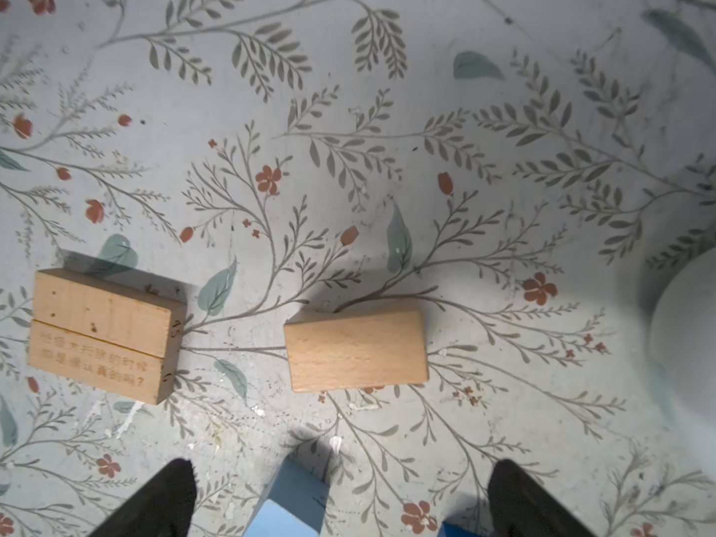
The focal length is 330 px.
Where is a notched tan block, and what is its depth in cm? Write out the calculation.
Position in the image: (136, 320)
Opposite edges: (34, 290), (181, 333)
Apparent span = √((181 − 34)² + (333 − 290)²) = 153 px
Real span ≈ 7.8 cm
Depth = focal length × real span / apparent span = 330 × 7.8 / 153 = 16.8 cm
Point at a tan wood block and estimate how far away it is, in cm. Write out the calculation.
Position in the image: (355, 351)
Opposite edges: (287, 355), (424, 343)
Apparent span = √((424 − 287)² + (355 − 343)²) = 138 px
Real span ≈ 5.8 cm
Depth = focal length × real span / apparent span = 330 × 5.8 / 138 = 13.9 cm
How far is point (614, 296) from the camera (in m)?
0.154
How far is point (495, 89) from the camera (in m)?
0.149
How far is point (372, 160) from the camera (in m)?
0.159
